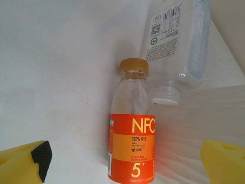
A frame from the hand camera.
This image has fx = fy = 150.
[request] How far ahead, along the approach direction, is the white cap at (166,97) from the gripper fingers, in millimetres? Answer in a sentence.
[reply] In the pointing direction, the distance still to close between the jaws and the white cap at (166,97) is 114 mm.
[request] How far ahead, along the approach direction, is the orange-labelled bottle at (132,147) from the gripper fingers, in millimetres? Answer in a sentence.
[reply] In the pointing direction, the distance still to close between the jaws and the orange-labelled bottle at (132,147) is 52 mm.
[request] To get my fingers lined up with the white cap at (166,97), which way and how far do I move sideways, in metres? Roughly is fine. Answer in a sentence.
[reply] The side-to-side move that centers the gripper on the white cap at (166,97) is 0.06 m to the right.
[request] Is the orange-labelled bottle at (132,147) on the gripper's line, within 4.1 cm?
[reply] no
